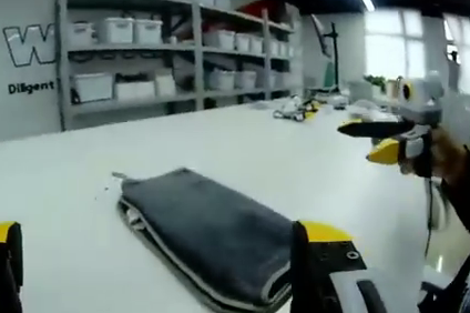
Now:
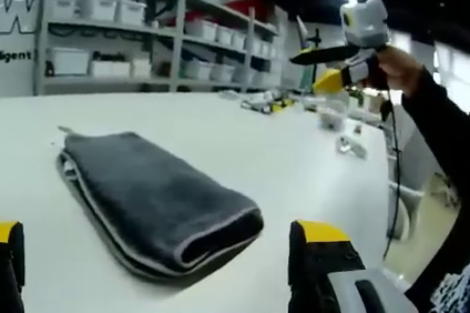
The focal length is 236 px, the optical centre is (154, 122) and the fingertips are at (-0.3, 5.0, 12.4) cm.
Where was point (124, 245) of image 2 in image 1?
[212, 292]
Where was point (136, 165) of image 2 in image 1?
[200, 206]
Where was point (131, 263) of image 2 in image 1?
[219, 306]
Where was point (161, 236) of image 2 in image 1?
[245, 279]
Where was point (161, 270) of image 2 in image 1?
[248, 308]
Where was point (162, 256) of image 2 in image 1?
[250, 297]
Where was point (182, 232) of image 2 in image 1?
[264, 271]
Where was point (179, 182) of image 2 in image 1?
[245, 219]
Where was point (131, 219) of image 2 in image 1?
[212, 265]
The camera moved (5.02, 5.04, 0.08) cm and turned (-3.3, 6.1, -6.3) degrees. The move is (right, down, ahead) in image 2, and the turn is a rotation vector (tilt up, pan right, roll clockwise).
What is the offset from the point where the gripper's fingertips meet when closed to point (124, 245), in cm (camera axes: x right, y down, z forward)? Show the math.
Same point in image 1: (212, 292)
Lens distortion: too large to triangulate
Depth ≈ 21.6 cm
Right of the camera ≈ -3.0 cm
Down from the camera ≈ 12.6 cm
From the fingertips = (right, down, depth) - fingertips = (-3.0, 12.6, 21.6) - (-0.3, 5.0, 12.4) = (-2.7, 7.6, 9.2) cm
Would closing now pinch that exact spot? no
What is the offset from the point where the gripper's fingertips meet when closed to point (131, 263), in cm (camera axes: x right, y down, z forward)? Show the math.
Same point in image 1: (219, 306)
Lens distortion: too large to triangulate
Depth ≈ 20.2 cm
Right of the camera ≈ -2.3 cm
Down from the camera ≈ 13.9 cm
From the fingertips = (right, down, depth) - fingertips = (-2.3, 13.9, 20.2) - (-0.3, 5.0, 12.4) = (-2.0, 8.9, 7.8) cm
Would closing now pinch that exact spot? no
